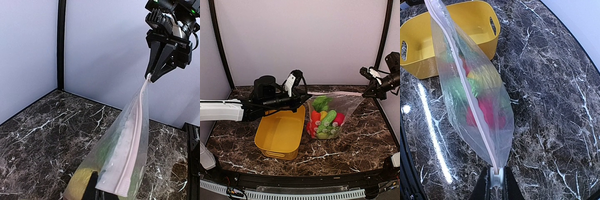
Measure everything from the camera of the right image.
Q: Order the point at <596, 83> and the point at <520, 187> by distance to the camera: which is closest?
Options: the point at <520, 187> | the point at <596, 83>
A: the point at <520, 187>
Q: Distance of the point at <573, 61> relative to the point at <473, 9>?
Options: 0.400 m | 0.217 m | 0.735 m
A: 0.400 m
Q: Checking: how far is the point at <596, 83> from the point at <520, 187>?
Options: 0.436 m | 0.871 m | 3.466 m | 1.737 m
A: 0.436 m
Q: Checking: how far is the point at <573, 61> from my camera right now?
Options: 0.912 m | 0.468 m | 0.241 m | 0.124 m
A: 0.468 m
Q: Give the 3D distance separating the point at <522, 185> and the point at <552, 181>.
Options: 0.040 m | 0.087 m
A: 0.087 m
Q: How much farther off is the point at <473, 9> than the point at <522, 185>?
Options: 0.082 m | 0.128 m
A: 0.082 m
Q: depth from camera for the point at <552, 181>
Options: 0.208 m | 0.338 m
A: 0.338 m
